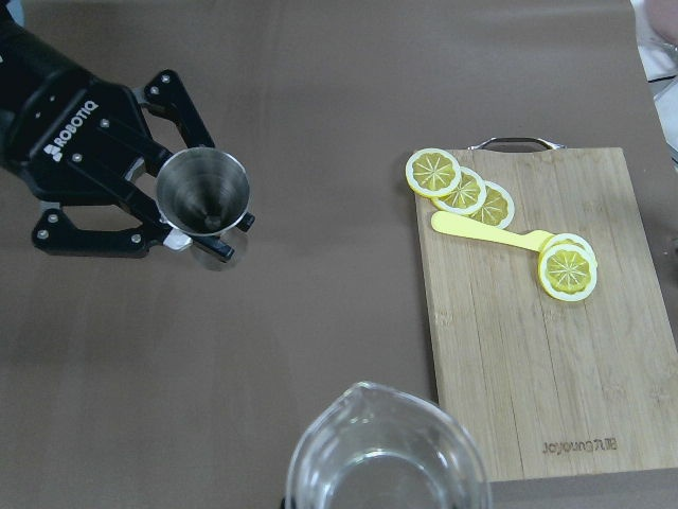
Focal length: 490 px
(1) Is it more than 800 mm from the camera to pixel column 628, row 404?
Solution: nope
(2) Looking at this photo, what's the depth of pixel column 184, row 209? Roughly is fine. Tell me briefly.
Solution: Pixel column 184, row 209 sits about 284 mm away.
(3) Camera-wise, pixel column 66, row 469 or pixel column 79, row 28, which is closer? Tell me briefly.
Solution: The nearer one is pixel column 66, row 469.
(4) Which has the larger depth value, pixel column 232, row 374 or pixel column 645, row 111? Tell me briefly.
Solution: Pixel column 645, row 111 sits farther back.
(5) Estimate the camera's range to pixel column 605, row 287. Roughly is fine. Tell me briefly.
Solution: It's about 495 mm away.
(6) How far are pixel column 628, row 404 and pixel column 184, row 209 from each other? Roughly is fine. Tell me briefly.
Solution: roughly 436 mm
